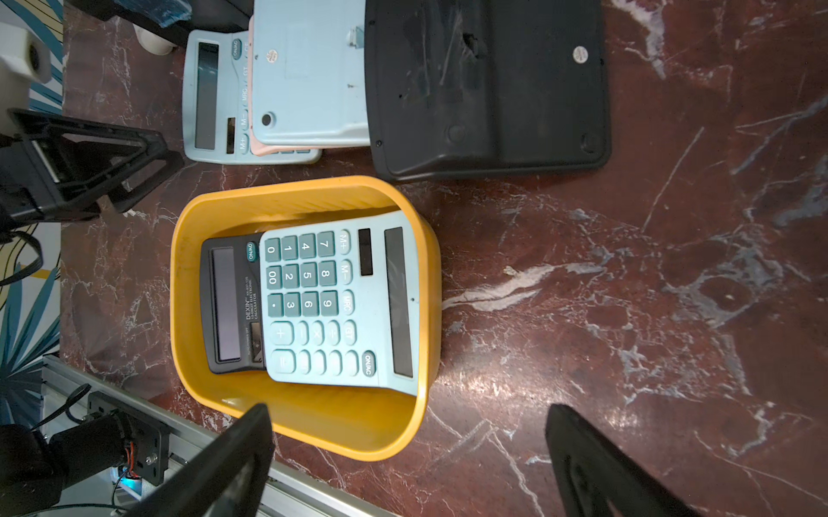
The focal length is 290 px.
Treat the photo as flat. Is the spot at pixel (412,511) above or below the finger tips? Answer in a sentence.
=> In the photo, the spot at pixel (412,511) is below the finger tips.
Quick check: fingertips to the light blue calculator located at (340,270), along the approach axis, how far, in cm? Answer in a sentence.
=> Along the gripper's pointing direction, the light blue calculator located at (340,270) lies ahead of the fingertips by 13.1 centimeters.
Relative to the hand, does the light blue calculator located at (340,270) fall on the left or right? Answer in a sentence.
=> Compared with the jaws, the light blue calculator located at (340,270) is off to the left.
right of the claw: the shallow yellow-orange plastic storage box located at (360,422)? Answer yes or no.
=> No
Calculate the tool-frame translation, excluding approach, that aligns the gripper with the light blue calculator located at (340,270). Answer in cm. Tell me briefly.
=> You'd move 5.2 centimeters to the left and 2.2 centimeters down.
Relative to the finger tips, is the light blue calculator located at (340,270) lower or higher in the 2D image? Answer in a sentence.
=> In the 2D image, the light blue calculator located at (340,270) appears higher than the finger tips.
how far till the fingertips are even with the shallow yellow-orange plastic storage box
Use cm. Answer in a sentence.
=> Ignoring sideways offset, the shallow yellow-orange plastic storage box is ahead of the fingertips along the tool axis by 6.9 centimeters.
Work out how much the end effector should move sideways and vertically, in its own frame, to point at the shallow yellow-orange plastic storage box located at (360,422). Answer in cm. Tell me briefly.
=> It's 3.3 centimeters to the left and 9.9 centimeters down.
